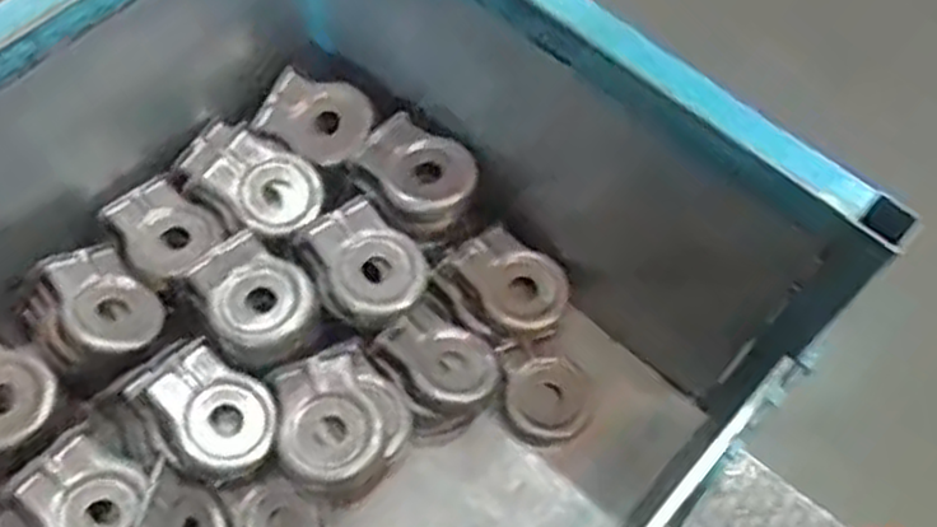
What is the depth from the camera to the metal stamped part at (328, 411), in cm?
89.7
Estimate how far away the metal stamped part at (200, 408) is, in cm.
89.1
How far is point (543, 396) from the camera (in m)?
1.01
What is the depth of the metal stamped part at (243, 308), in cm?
92.0
